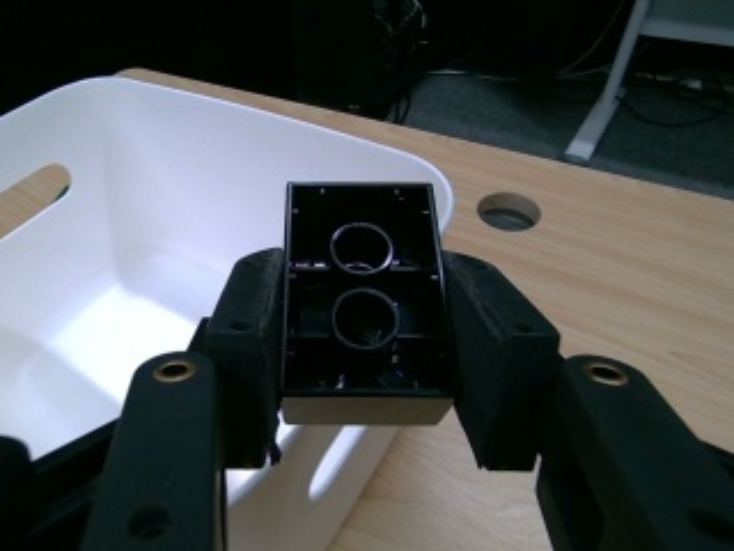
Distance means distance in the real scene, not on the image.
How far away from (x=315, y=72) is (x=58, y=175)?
104.8 centimetres

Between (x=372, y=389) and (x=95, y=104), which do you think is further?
(x=95, y=104)

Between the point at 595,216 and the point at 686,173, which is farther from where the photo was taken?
the point at 686,173

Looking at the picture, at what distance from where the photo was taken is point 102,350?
327mm

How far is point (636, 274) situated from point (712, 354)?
2.79 inches

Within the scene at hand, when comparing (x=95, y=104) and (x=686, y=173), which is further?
(x=686, y=173)

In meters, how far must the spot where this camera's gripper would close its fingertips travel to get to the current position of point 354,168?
0.142

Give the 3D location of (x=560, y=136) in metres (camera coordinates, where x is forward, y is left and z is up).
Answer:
(1.630, -0.606, 0.438)

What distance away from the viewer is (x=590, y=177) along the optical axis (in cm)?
44.6

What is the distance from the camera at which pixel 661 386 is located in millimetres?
308

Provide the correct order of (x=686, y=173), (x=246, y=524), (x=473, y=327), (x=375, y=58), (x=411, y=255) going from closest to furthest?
(x=473, y=327) < (x=411, y=255) < (x=246, y=524) < (x=686, y=173) < (x=375, y=58)

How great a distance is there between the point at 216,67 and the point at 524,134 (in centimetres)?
98.5

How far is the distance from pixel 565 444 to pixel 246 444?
46 mm

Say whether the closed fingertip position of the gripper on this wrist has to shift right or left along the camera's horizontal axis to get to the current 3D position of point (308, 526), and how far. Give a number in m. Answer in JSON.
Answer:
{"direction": "left", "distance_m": 0.021}

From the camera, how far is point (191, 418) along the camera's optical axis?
58 millimetres

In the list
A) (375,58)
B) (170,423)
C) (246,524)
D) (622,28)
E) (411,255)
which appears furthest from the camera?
(622,28)

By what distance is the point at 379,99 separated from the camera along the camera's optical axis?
1692 mm

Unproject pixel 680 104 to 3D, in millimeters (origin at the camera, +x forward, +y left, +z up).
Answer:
(1731, -1022, 563)

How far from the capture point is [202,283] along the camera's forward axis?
367 millimetres

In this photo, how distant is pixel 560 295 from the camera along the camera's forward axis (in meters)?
0.358

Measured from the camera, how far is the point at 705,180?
1.453 m

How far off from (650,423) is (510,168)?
1.392ft

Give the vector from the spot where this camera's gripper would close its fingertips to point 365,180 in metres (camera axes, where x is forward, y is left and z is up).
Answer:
(0.128, -0.001, 0.052)

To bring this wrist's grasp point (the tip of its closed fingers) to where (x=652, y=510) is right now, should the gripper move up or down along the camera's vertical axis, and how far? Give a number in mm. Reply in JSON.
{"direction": "down", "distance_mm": 16}

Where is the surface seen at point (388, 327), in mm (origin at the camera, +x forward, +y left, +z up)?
(94, -4, -10)

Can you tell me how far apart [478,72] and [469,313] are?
2.047 metres

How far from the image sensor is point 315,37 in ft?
4.417
